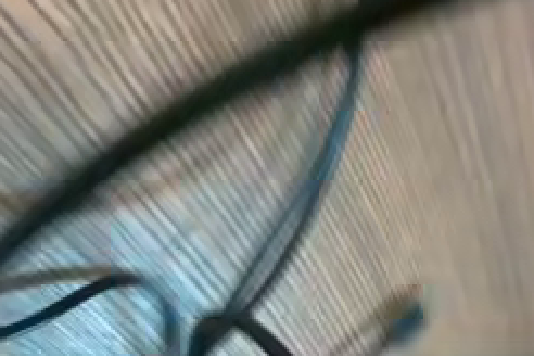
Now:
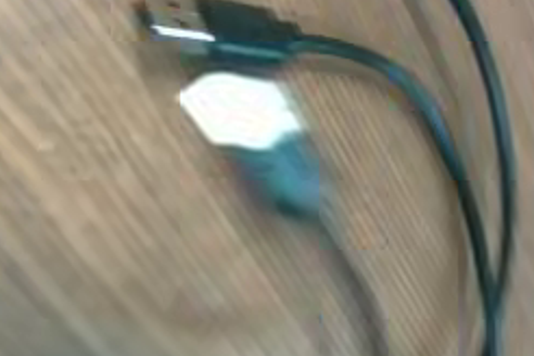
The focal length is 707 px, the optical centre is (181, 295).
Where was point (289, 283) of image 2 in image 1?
[266, 133]
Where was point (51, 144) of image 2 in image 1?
[69, 20]
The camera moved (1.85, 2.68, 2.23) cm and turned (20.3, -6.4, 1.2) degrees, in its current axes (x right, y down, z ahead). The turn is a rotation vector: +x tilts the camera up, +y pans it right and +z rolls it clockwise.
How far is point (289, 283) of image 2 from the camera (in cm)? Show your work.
Match in image 1: (266, 133)
Lens distortion: small
With the camera's turn undone = (266, 133) rotated by (-20.3, 6.4, -1.2) degrees = (345, 384)
Disparity in y = 384 - 283 = 101 px
Pixels from centre = 384 - 295 = 89 px
Depth = (focal length * move down - pixels from centre * move ahead) / disparity = (707 * 2.68 - 89 * 2.23) / 101 = (1894.76 - 198.47) / 101 = 1696.29 / 101 = 16.8 cm
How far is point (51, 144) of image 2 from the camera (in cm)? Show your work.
Match in image 1: (69, 20)
Lens distortion: small
With the camera's turn undone = (69, 20) rotated by (-20.3, 6.4, -1.2) degrees = (152, 286)
Disparity in y = 286 - 144 = 142 px
Pixels from centre = 286 - 295 = -9 px
Depth = (focal length * move down - pixels from centre * move ahead) / disparity = (707 * 2.68 - (-9) * 2.23) / 142 = (1894.76 - (-20.07)) / 142 = 1914.83 / 142 = 13.5 cm
